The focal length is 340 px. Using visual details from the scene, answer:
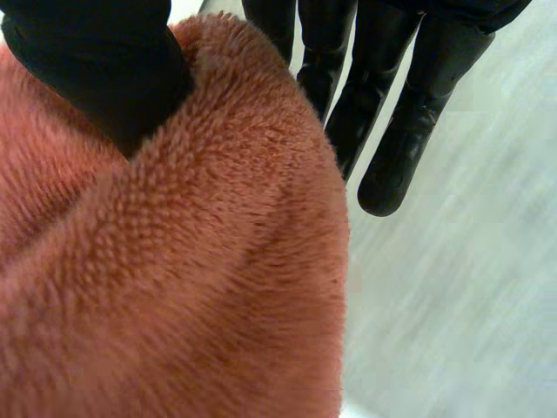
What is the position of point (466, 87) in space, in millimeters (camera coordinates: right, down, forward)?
(306, -189, 543)

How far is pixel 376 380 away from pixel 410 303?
0.13m

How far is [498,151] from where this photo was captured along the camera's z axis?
0.51 metres

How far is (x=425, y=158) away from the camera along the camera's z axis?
1.802 ft

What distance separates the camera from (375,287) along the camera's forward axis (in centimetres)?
54.2

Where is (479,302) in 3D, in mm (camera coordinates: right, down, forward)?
(289, 136, 480)

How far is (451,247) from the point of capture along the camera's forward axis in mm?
509

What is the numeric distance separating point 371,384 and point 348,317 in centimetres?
10.2

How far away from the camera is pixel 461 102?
0.54 meters

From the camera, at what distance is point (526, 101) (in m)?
0.50

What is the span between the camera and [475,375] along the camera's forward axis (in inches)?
18.34

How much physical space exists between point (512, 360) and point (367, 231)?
0.26 metres

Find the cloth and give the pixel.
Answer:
(174,287)

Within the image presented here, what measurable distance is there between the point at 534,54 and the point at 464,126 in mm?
142

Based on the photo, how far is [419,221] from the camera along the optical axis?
53.5cm
